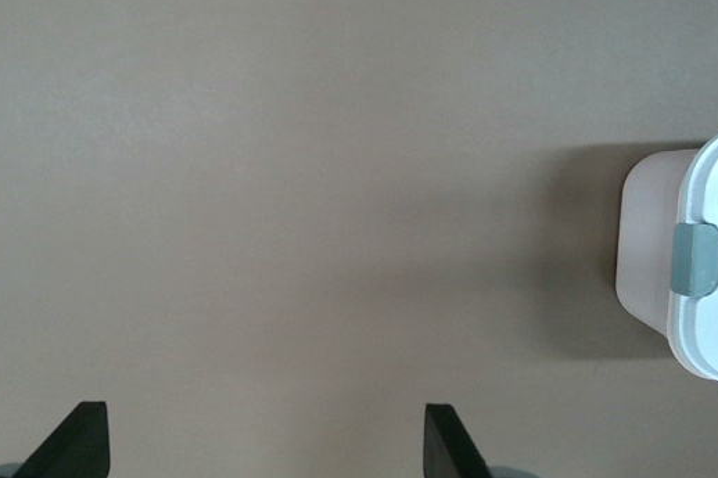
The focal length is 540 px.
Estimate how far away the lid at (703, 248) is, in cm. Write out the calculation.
Physical size ≈ 21.2 cm
Endpoints: (703, 148), (703, 376)
Size in the image = 376 − 148 = 228 px
Distance from the camera = focal length × physical size ÷ size in the image = 540 × 21.2 ÷ 228 = 50.2 cm
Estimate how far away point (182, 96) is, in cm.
59.3
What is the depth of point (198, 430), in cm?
65.5
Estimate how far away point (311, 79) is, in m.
0.592
